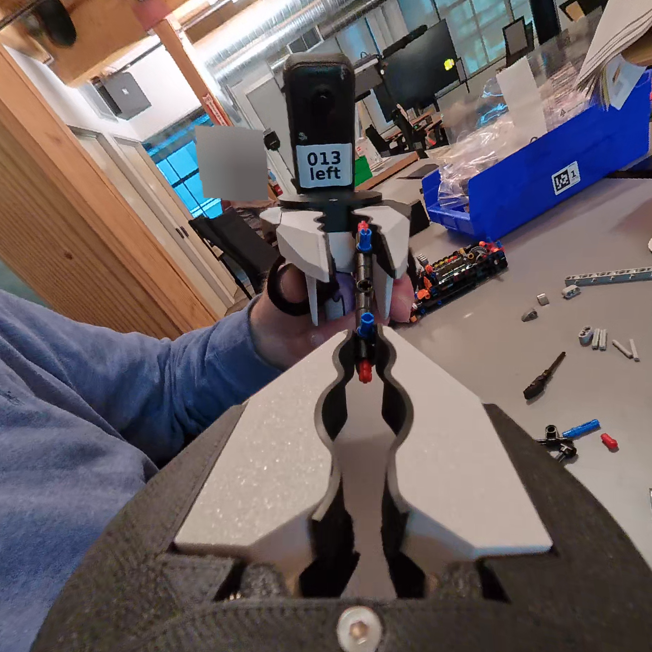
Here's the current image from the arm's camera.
How much is the distance from the blue pin at (580, 429) to the slim black beam at (362, 276)? 19.6 centimetres
How much is the distance from the long grey beam at (617, 276) to the black axle at (544, 375)? 14.4 centimetres
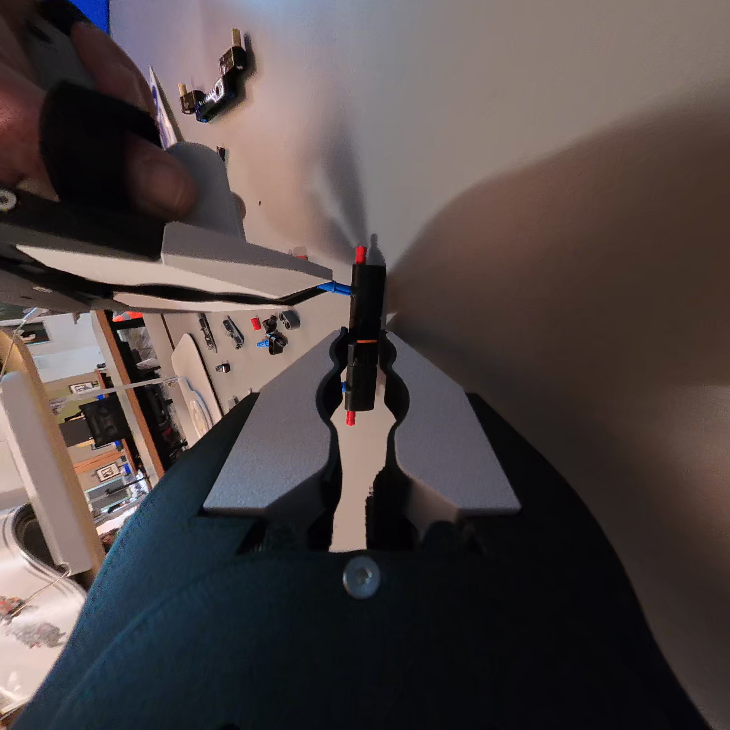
How much is the distance from the black lego rod at (365, 340) to the surface at (81, 327)? 532.6 centimetres
How much is the distance from the surface at (297, 312) to the desk at (434, 118)? 13.0 centimetres
